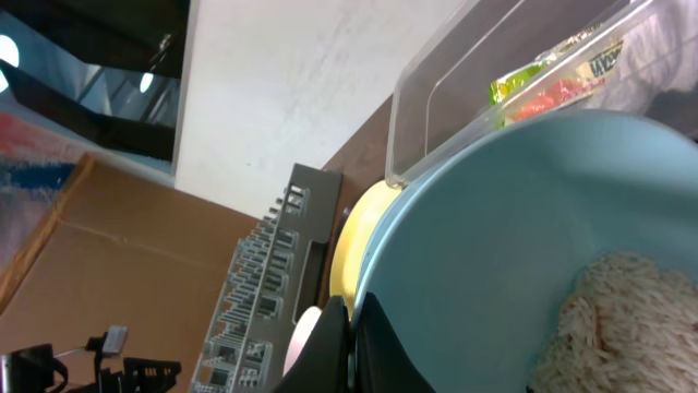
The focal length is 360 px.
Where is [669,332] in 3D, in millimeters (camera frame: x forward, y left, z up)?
(118, -109, -46)

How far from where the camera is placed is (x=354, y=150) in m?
0.71

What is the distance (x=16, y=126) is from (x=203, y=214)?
0.54 m

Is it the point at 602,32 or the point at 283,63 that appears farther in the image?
the point at 283,63

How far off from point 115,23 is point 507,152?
1.18 meters

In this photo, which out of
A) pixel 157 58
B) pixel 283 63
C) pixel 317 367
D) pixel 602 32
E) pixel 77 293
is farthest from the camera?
pixel 157 58

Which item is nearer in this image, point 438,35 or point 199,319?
point 438,35

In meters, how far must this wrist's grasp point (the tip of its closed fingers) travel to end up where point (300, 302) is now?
0.52

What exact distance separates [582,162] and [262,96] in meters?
0.67

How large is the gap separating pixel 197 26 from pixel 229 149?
0.35 metres

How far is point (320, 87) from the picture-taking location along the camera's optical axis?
26.07 inches

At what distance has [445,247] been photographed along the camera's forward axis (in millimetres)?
118

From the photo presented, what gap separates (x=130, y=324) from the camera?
967mm

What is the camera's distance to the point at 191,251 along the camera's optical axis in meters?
1.09

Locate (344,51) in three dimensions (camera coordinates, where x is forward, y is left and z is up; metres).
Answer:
(0.582, 0.002, 0.235)

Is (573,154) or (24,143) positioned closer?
(573,154)

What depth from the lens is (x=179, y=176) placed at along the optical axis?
3.523 ft

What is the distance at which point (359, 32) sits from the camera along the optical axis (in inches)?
21.53

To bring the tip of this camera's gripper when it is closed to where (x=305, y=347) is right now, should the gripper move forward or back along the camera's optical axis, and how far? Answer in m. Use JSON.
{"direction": "back", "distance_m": 0.028}

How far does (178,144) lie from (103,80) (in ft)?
1.01

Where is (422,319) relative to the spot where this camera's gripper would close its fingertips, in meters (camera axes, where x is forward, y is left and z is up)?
(0.025, -0.026, -0.007)

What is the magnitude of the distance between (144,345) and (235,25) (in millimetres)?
876

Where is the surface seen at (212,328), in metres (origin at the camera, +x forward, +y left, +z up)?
(0.935, 0.354, -0.354)

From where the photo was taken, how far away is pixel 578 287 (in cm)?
13.5

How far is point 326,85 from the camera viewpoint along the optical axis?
65.3cm

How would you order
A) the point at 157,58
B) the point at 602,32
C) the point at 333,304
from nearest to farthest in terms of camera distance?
1. the point at 333,304
2. the point at 602,32
3. the point at 157,58

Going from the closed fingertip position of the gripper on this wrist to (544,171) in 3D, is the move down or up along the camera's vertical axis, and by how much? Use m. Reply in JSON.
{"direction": "up", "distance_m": 0.042}
